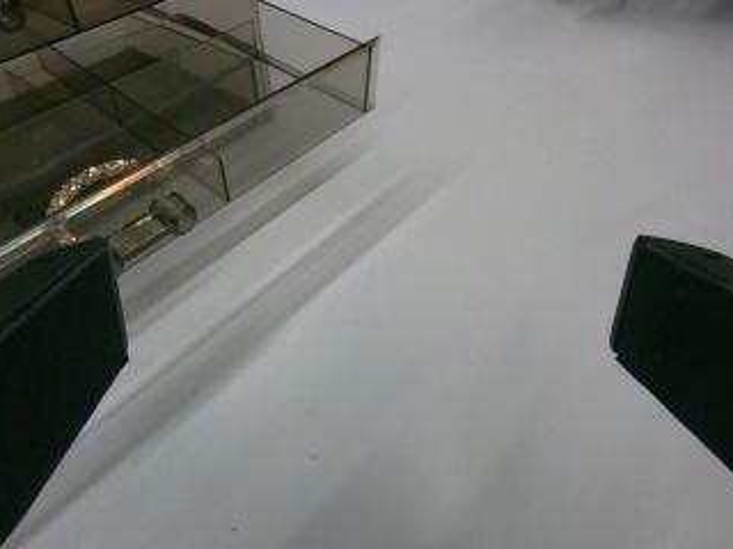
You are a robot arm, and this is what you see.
Of the spot at pixel (205, 207) and the spot at pixel (129, 524), the one in front from the camera's view is the spot at pixel (129, 524).
Seen from the camera, the knob located at (159, 216) lies at a depth of 0.14 m.
The estimated depth of the spot at pixel (397, 353) from the camera is 0.17 m.
Between the spot at pixel (473, 26) and the spot at pixel (411, 511), the one lying at greater depth is the spot at pixel (473, 26).
Looking through the camera, the spot at pixel (550, 145) is about 0.25 m away.
In this image, the depth of the spot at pixel (207, 497) is roughly 0.14 m.
From the spot at pixel (129, 524) to the knob located at (159, 216) it is 0.09 m.
